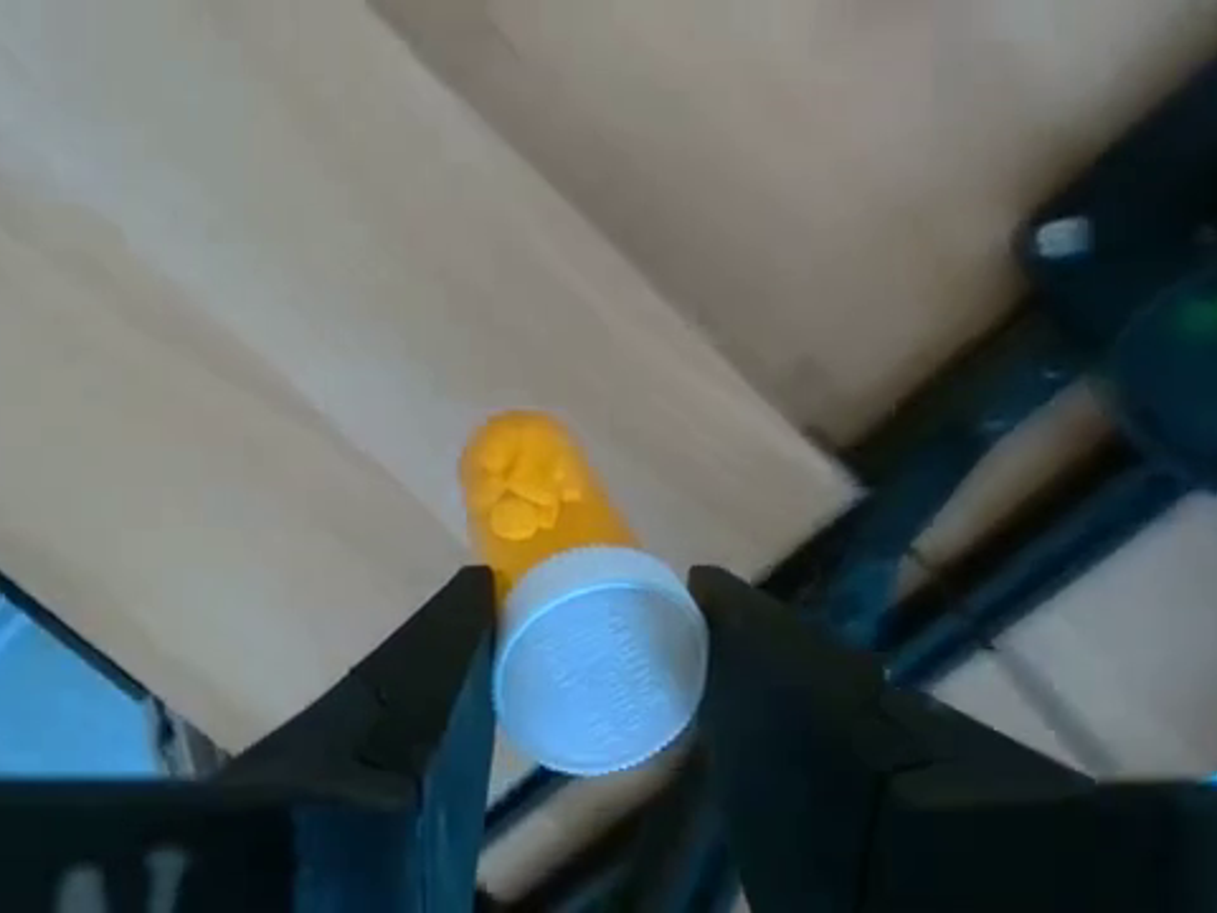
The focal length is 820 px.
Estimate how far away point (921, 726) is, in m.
0.062
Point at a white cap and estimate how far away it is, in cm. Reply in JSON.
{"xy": [604, 642], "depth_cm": 8.7}
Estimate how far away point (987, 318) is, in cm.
23.5
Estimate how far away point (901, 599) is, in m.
0.262
